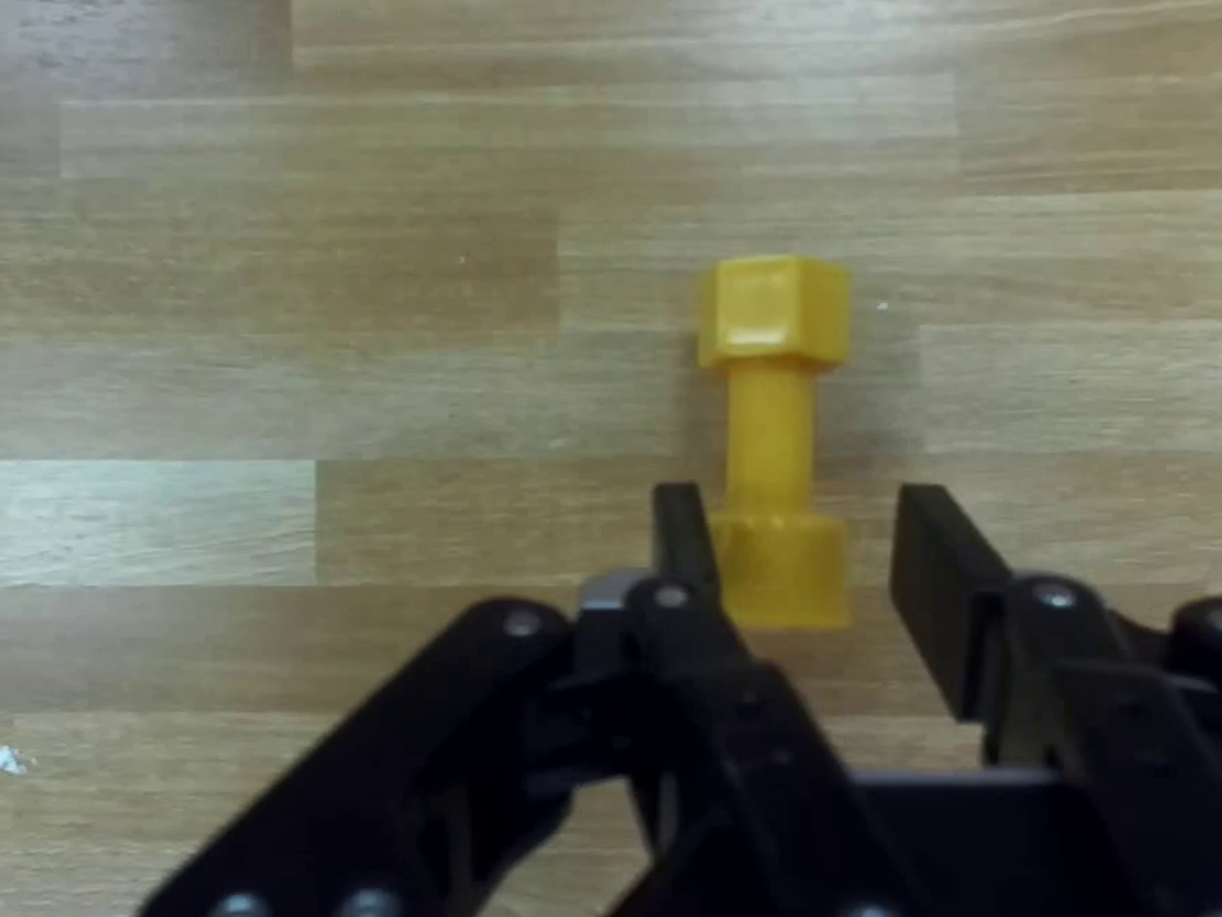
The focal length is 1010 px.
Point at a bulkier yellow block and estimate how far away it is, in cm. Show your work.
Location: (772, 332)
Edge pixels: (773, 256), (775, 625)
Span in the image = sqrt((775 - 773)^2 + (625 - 256)^2) = 369 px
True span ≈ 6.6 cm
Depth = focal length * true span / span in the image = 1010 * 6.6 / 369 = 18.1 cm
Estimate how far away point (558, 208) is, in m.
0.225
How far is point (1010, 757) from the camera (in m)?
0.126
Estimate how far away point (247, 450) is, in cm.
22.5
